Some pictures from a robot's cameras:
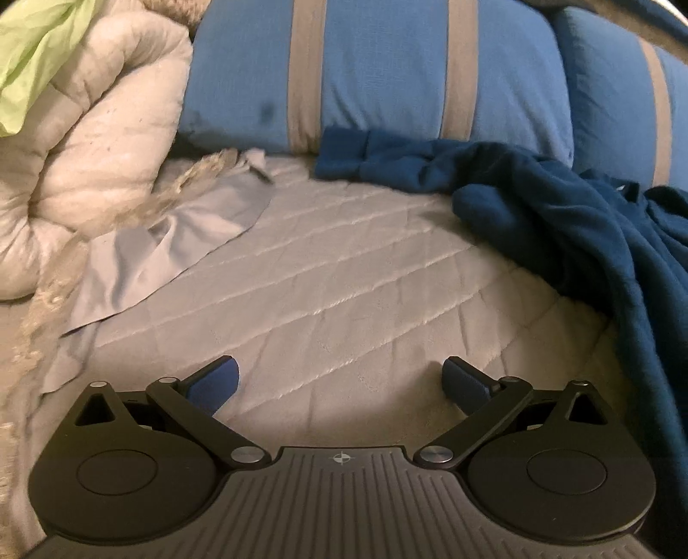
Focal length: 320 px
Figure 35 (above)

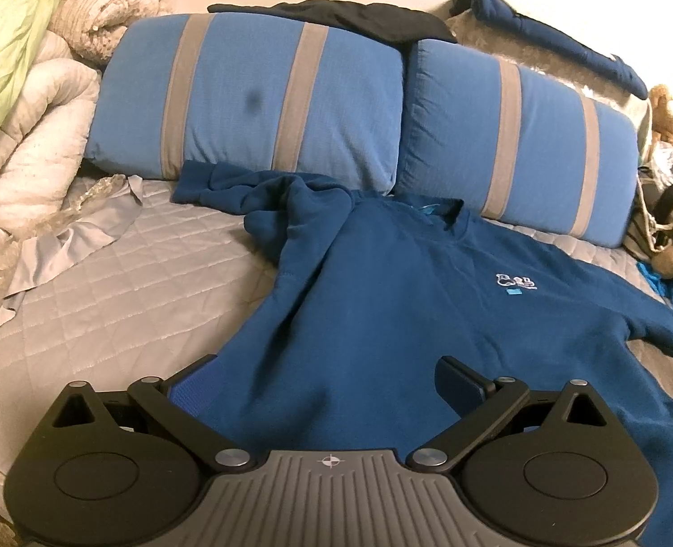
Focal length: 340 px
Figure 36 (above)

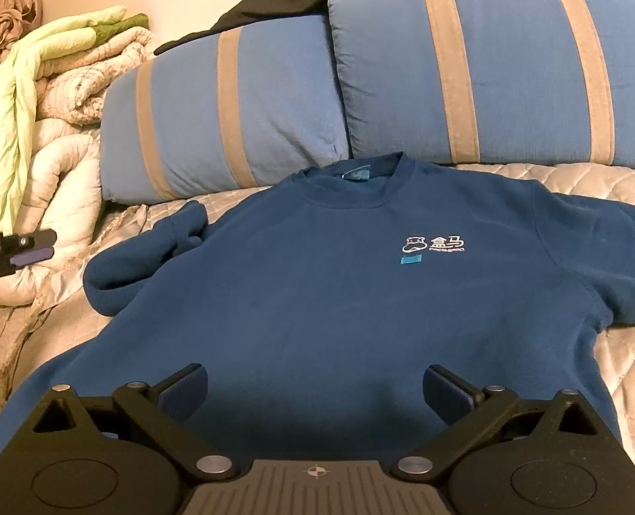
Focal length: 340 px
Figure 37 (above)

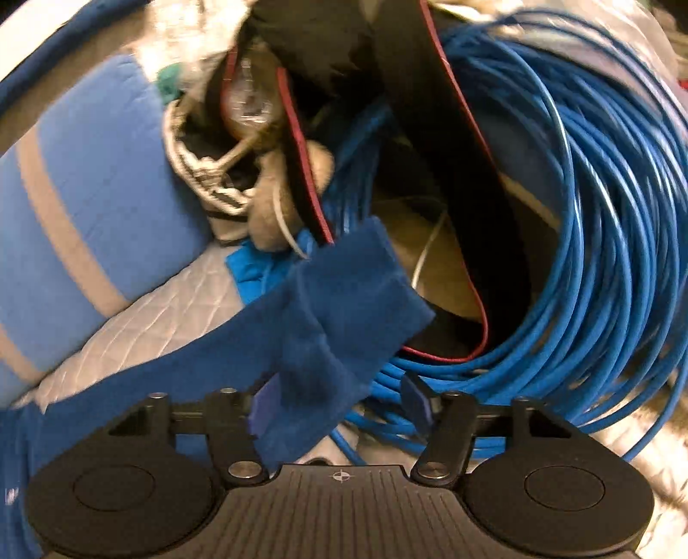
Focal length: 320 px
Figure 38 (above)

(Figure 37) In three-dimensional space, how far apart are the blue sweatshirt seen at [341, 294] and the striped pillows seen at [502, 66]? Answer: Roughly 0.379 meters.
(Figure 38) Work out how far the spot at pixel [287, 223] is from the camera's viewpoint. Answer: Maybe 0.255 meters.
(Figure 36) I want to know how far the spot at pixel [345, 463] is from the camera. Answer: 0.058 meters, roughly.
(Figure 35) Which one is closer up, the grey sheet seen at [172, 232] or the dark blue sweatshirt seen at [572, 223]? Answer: Should be the dark blue sweatshirt.
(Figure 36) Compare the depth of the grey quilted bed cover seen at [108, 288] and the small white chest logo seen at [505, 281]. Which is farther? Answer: I'd go with the small white chest logo.
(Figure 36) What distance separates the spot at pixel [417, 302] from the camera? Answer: Depth: 0.290 meters.
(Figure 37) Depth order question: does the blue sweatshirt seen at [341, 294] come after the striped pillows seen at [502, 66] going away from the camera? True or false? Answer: False
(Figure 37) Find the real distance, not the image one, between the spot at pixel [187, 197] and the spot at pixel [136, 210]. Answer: They're about 0.134 meters apart.
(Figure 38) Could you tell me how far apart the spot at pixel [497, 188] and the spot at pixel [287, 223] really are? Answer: Around 0.164 meters.
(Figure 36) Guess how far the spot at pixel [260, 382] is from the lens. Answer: Looks like 0.202 meters.
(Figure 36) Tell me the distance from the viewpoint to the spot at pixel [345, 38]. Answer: That's 0.469 meters.
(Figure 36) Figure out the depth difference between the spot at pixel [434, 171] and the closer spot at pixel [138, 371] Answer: Depth difference is 0.319 meters.
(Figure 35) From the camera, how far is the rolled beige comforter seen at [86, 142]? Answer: About 0.220 meters.
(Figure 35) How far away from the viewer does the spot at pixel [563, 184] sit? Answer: Roughly 0.184 meters.
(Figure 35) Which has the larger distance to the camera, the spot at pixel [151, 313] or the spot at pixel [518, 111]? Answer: The spot at pixel [518, 111] is deeper.
